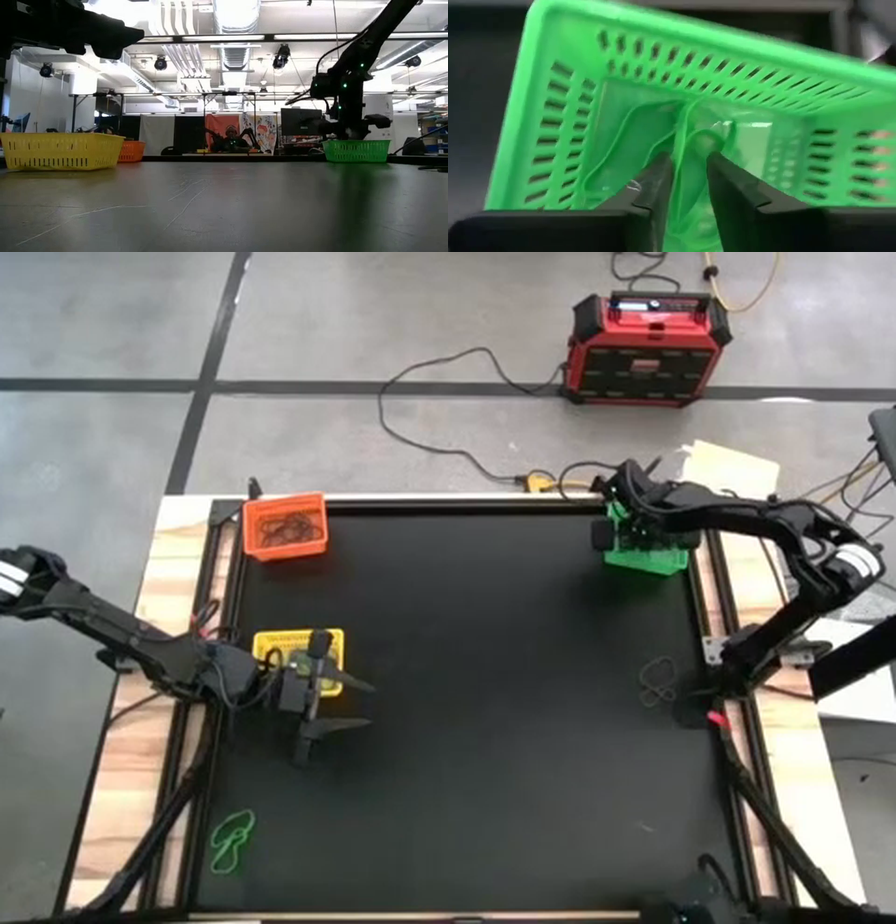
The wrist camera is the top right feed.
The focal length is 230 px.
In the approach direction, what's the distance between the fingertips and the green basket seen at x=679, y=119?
31 mm in the pointing direction.
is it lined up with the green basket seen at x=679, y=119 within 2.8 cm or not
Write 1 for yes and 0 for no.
1
